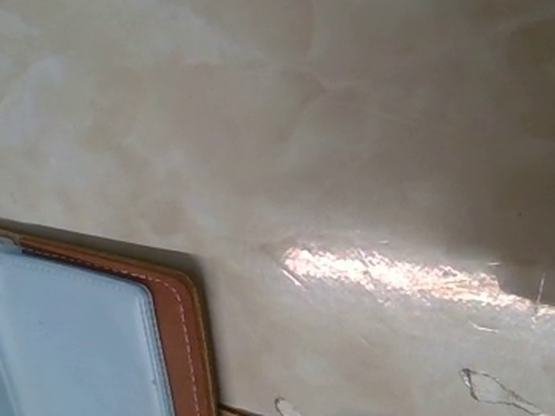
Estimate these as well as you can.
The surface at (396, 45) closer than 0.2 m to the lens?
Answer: Yes.
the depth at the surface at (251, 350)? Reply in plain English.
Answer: Estimated at 0.147 m.
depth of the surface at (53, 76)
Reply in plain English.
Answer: I'd say 0.146 m.
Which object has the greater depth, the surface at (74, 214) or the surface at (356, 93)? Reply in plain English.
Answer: It's the surface at (74, 214).
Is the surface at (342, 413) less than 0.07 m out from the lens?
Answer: No.
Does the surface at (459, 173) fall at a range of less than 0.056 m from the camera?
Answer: No.
